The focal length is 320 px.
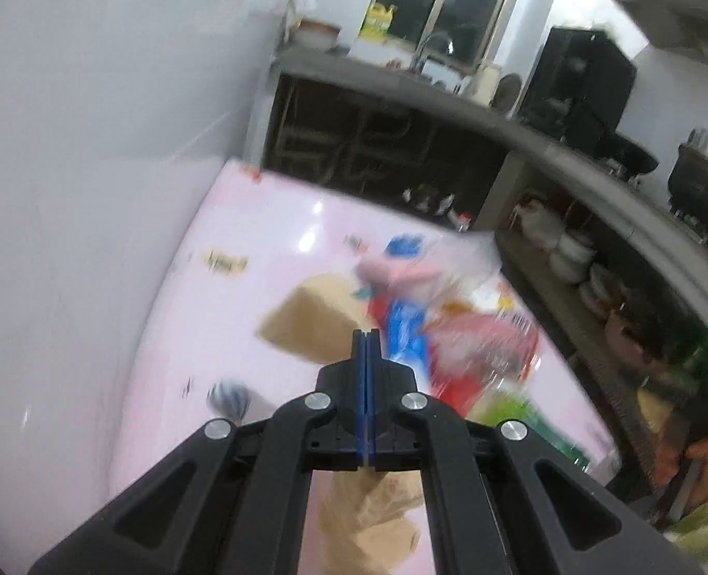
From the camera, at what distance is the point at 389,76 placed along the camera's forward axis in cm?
98.8

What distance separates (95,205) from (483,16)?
217.2 centimetres

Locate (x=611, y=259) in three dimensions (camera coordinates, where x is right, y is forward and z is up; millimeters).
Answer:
(1138, 1068, 99)

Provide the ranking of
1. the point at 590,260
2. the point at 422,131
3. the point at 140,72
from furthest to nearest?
the point at 422,131
the point at 590,260
the point at 140,72

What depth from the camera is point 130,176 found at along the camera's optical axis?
23.2 cm

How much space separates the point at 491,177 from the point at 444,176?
264 mm

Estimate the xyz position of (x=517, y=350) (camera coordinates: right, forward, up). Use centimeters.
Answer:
(18.3, 32.1, -7.5)

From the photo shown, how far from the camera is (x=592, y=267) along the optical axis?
2.904ft

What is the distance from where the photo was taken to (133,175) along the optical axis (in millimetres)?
238

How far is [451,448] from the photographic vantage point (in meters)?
0.064

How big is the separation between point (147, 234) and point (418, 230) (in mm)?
507

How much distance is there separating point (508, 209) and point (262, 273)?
3.574 feet

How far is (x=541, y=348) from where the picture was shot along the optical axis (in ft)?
1.513

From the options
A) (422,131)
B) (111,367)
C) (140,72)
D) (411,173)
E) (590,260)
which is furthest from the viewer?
(411,173)

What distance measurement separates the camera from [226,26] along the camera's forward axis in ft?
1.067

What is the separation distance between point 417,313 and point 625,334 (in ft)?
2.149

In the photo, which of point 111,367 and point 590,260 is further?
point 590,260

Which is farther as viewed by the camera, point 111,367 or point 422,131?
point 422,131

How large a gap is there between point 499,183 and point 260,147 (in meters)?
0.992

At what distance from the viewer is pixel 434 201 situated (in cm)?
139.0

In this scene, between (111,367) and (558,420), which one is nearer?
(111,367)

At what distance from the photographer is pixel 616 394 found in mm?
609

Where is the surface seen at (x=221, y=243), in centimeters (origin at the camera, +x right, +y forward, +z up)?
(-19.1, 42.9, 6.1)
